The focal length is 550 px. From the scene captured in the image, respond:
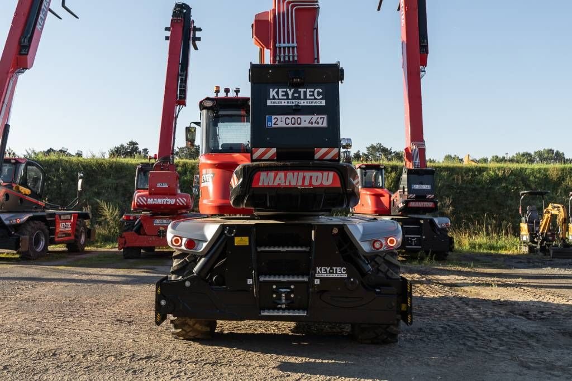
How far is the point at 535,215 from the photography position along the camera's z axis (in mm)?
18125

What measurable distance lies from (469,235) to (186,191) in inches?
466

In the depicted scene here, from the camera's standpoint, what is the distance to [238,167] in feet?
18.2

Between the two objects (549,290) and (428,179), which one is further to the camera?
(428,179)

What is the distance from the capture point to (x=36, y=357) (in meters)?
5.00

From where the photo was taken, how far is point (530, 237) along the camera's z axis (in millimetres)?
17875

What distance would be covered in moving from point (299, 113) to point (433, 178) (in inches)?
381

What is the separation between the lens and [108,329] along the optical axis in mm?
6156

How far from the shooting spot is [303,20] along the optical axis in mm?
8594

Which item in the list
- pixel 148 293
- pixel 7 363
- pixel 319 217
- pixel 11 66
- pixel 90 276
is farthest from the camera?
pixel 11 66

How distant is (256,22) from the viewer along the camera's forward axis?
911 centimetres

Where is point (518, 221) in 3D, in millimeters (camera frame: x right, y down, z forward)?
(9768, 1293, 23344)

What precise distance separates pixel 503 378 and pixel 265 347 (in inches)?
87.3

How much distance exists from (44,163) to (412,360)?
21.3 metres

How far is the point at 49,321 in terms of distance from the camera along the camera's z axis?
6594 millimetres

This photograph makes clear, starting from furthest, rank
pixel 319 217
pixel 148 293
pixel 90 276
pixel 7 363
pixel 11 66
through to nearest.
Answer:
pixel 11 66
pixel 90 276
pixel 148 293
pixel 319 217
pixel 7 363

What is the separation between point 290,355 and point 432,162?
22172mm

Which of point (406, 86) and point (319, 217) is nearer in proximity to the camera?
point (319, 217)

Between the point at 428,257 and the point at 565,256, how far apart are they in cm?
448

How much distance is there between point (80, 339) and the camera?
224 inches

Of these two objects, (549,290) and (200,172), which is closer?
(200,172)

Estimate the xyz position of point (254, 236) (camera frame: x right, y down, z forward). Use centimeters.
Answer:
(-31, 45, 549)

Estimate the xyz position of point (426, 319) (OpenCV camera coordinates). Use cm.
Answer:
(175, 161, 691)
